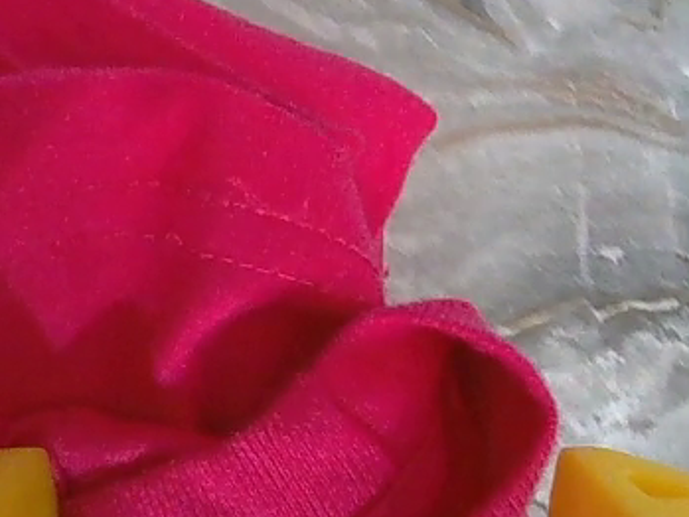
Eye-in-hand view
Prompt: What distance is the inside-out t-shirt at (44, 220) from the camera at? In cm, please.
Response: 9.8 cm

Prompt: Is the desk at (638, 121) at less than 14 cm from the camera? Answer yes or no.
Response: no

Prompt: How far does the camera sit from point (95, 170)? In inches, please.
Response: 4.0 in

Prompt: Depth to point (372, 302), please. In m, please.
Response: 0.123 m

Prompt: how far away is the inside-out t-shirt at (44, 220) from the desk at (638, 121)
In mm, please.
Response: 168 mm

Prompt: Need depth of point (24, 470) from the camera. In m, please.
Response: 0.084 m

